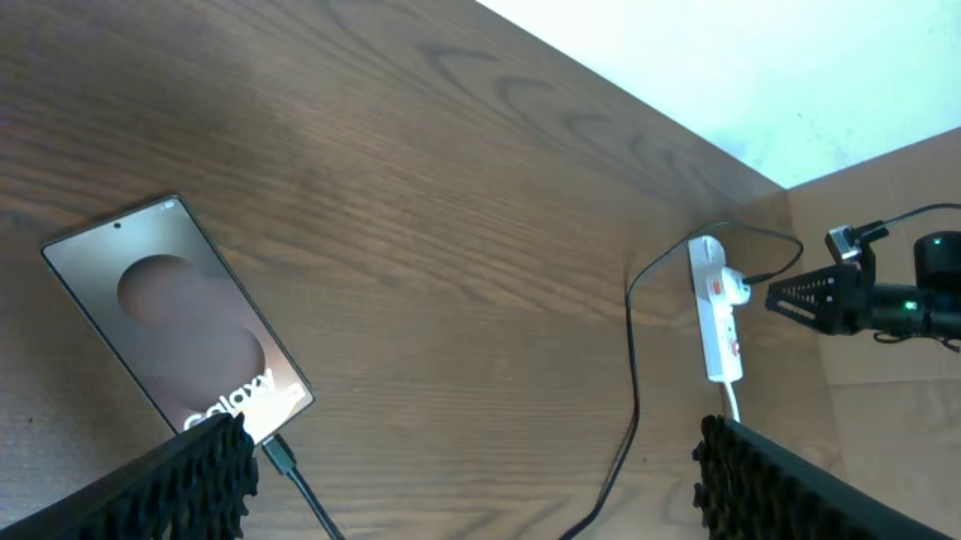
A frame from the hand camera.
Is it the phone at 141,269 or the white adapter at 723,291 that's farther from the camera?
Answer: The white adapter
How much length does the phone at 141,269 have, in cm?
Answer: Approximately 16.1 centimetres
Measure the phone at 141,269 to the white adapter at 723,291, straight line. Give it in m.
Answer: Approximately 0.644 metres
